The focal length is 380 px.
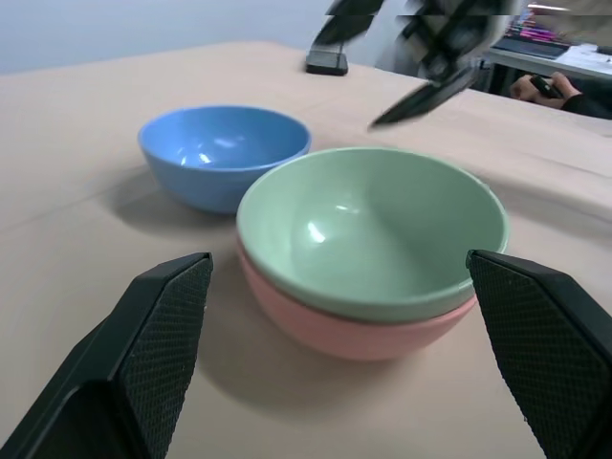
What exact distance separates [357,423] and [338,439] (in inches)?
0.46

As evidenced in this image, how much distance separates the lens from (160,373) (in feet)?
0.224

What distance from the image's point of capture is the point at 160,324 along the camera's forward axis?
0.225 feet

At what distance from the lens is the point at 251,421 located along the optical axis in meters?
0.168

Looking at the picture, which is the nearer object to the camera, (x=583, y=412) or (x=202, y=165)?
(x=583, y=412)

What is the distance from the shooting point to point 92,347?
0.060 m

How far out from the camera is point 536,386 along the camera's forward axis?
7.2cm

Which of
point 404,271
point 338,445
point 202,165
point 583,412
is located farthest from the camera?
point 202,165

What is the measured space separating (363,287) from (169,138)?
216 mm

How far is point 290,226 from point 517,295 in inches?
6.77

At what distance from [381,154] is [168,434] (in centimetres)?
21.8

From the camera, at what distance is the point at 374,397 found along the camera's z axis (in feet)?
0.600

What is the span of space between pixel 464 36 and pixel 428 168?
104mm

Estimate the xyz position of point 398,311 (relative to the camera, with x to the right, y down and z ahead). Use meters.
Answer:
(0.036, 0.032, 0.148)

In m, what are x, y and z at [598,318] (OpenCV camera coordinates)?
(0.050, 0.015, 0.064)

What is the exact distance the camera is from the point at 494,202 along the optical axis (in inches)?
7.99

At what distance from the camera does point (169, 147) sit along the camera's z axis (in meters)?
0.329

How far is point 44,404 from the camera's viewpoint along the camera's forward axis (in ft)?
0.173

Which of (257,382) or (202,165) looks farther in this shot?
(202,165)

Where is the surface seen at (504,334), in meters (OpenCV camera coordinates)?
(0.045, 0.023, 0.085)

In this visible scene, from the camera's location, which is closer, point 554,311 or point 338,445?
point 554,311

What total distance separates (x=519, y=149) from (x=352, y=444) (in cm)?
44.9

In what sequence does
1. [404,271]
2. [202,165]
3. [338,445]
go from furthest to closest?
[202,165] > [404,271] > [338,445]
